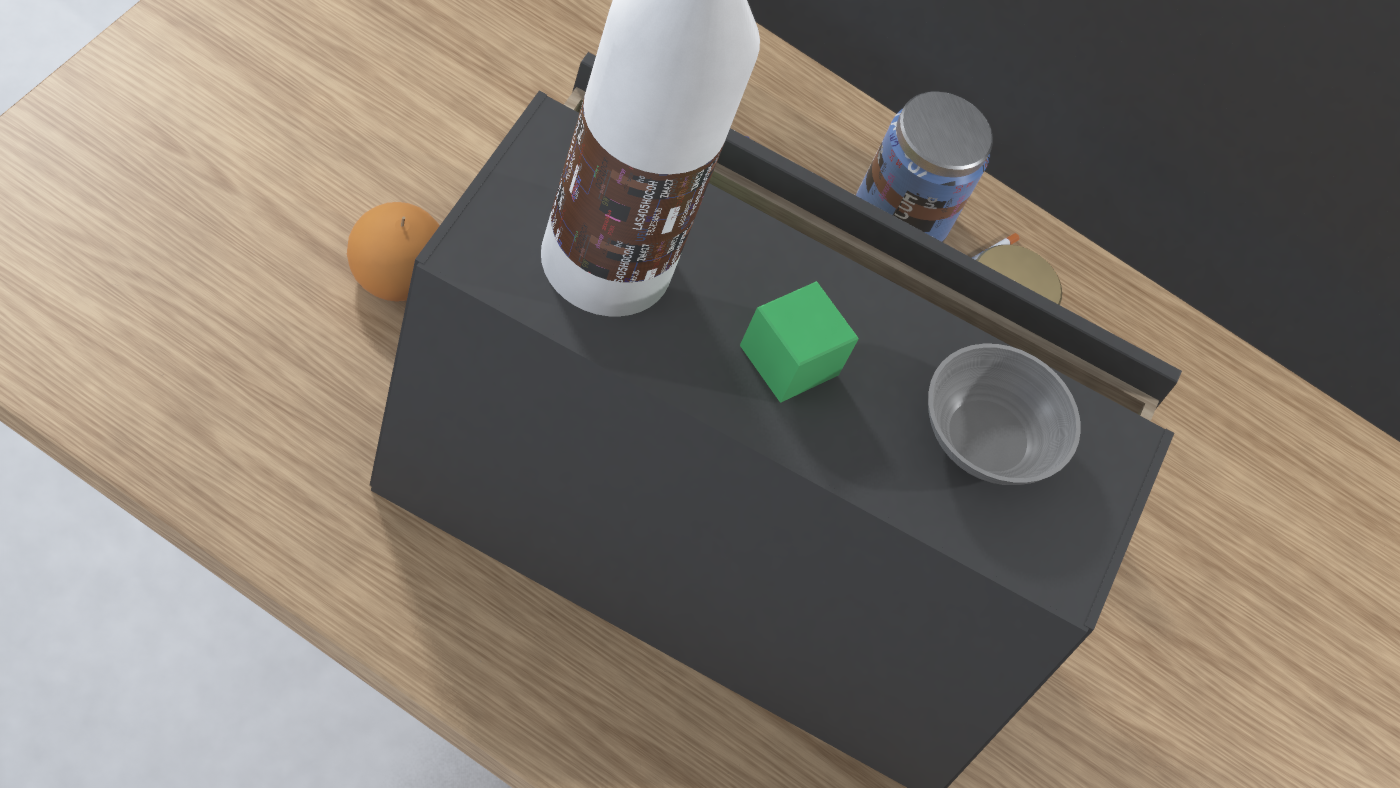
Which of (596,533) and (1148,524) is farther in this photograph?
(1148,524)

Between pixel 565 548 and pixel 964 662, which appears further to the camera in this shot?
pixel 565 548

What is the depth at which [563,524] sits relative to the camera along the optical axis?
150.2 centimetres

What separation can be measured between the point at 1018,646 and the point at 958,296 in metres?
0.260

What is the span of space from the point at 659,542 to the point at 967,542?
24.0 centimetres

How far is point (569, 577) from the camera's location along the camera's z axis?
155.7 centimetres

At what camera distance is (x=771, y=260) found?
4.612ft

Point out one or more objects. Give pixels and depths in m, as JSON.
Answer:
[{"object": "jar", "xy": [929, 162], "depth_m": 1.724}, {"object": "block", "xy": [798, 341], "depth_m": 1.317}]

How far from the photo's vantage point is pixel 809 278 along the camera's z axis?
55.33 inches

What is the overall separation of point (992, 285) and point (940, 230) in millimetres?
356

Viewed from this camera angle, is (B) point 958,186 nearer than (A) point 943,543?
No

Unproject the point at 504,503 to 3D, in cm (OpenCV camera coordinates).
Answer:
(-14.2, 8.0, 151.7)

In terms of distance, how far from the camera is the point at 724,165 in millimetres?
1483

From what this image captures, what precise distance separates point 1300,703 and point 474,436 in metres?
0.716

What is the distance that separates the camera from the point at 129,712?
7.836 ft

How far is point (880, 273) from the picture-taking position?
4.865ft

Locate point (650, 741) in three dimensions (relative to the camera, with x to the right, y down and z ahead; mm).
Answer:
(-37, 257, 1541)

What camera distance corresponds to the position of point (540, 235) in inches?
54.04
